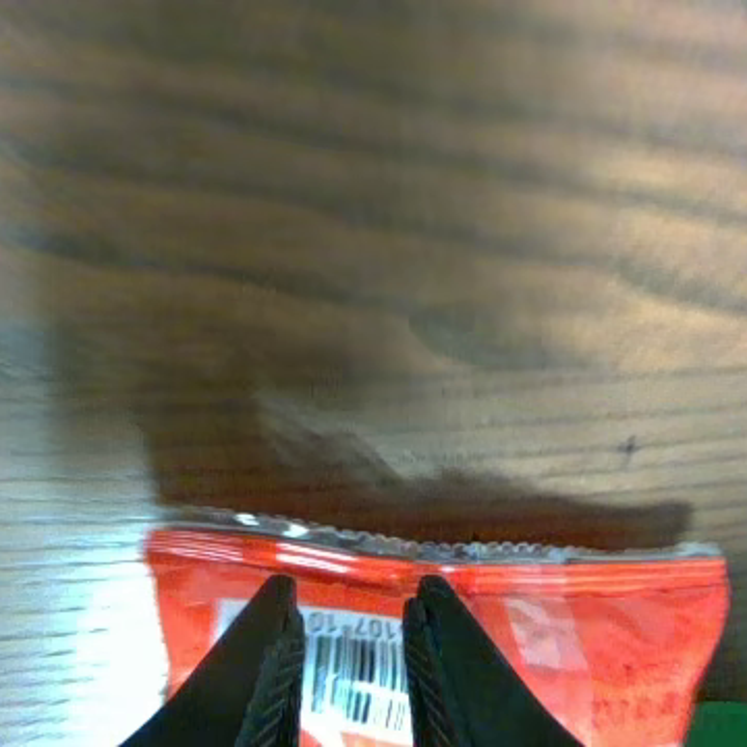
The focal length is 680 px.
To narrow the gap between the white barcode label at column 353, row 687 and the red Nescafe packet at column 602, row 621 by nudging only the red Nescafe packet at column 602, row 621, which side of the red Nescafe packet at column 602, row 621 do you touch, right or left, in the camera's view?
Right
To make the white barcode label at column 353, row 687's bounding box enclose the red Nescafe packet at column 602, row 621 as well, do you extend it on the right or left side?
Right
